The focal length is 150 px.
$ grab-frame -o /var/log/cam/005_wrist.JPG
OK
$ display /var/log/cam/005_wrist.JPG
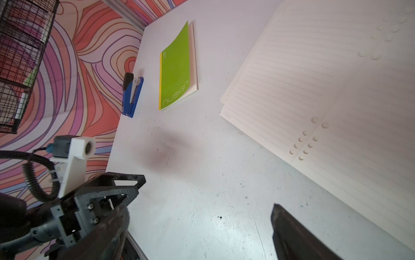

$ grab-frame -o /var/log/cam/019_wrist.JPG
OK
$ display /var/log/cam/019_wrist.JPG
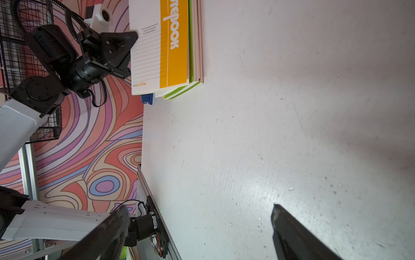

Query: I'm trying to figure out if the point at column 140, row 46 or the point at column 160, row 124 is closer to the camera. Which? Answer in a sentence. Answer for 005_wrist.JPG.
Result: Weighing the point at column 140, row 46 against the point at column 160, row 124 for camera distance, the nearer is the point at column 160, row 124.
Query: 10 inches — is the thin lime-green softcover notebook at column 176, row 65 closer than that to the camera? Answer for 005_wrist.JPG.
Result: no
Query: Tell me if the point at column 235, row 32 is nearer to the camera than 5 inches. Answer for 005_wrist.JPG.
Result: no
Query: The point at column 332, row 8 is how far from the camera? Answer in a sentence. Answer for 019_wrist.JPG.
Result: In camera coordinates, the point at column 332, row 8 has a depth of 5.2 inches.
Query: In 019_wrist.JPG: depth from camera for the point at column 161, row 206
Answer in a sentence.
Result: The camera sees the point at column 161, row 206 at a depth of 18.4 inches.
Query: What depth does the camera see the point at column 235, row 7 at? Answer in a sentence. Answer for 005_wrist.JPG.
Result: The estimated depth of the point at column 235, row 7 from the camera is 14.1 inches.
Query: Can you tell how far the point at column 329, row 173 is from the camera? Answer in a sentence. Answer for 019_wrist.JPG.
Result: Looking through the camera, the point at column 329, row 173 is about 5.3 inches away.
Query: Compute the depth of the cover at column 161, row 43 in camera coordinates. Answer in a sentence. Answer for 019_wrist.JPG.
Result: The camera is separated from the cover at column 161, row 43 by 11.5 inches.
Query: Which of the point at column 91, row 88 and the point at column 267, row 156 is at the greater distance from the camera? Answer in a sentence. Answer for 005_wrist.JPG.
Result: Of the point at column 91, row 88 and the point at column 267, row 156, the one with the larger depth is the point at column 91, row 88.
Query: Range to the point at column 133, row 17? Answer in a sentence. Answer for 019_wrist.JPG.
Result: The camera sees the point at column 133, row 17 at a depth of 12.8 inches.
